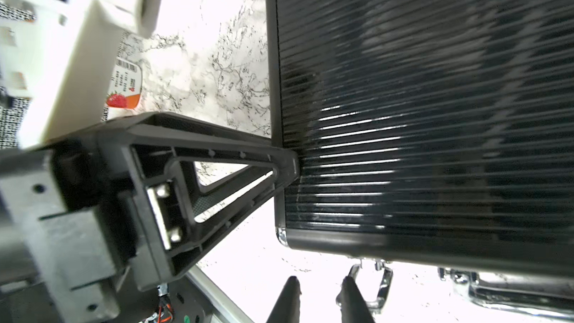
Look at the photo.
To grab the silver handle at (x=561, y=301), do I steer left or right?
right

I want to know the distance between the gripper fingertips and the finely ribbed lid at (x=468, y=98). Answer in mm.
101 mm

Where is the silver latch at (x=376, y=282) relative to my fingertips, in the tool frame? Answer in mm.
39 mm to the right, then 68 mm down, then 59 mm forward

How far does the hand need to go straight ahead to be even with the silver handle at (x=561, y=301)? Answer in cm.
2.1 cm

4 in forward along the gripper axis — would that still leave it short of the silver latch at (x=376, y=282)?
no

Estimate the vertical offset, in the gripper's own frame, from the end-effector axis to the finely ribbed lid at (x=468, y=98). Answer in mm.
63 mm up

